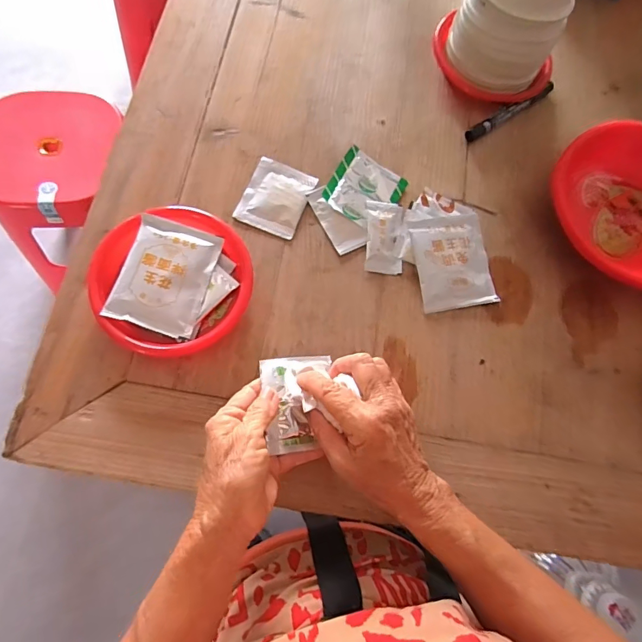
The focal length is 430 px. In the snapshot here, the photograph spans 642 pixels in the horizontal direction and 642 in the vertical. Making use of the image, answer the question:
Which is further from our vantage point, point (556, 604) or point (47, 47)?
point (47, 47)

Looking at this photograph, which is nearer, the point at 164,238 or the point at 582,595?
the point at 164,238

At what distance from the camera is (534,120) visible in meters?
0.487

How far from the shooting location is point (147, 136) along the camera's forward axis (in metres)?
0.455

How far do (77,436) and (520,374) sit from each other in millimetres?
411

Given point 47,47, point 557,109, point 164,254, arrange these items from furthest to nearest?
point 47,47, point 557,109, point 164,254

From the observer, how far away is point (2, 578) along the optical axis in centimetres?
104.0

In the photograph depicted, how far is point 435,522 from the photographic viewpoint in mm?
305

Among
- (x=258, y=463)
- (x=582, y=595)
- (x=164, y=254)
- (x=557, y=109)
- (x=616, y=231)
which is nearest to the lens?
(x=258, y=463)

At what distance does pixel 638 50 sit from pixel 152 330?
684 mm

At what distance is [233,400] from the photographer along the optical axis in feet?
1.124

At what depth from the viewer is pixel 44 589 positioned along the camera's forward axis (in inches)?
41.78

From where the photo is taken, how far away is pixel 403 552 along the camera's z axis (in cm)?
37.9

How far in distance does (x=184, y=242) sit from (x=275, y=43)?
0.935ft

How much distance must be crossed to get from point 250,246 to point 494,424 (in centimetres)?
29.1

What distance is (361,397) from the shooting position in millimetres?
331

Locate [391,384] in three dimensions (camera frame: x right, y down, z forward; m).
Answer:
(0.057, 0.052, 0.349)

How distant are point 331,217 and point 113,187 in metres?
0.225

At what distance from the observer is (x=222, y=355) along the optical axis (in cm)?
39.9

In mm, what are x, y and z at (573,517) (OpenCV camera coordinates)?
(227, 176, 384)

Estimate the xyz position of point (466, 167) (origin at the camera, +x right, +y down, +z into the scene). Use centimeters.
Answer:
(16.3, -17.2, 47.9)

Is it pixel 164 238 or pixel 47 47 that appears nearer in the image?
pixel 164 238

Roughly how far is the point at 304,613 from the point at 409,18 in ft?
2.132
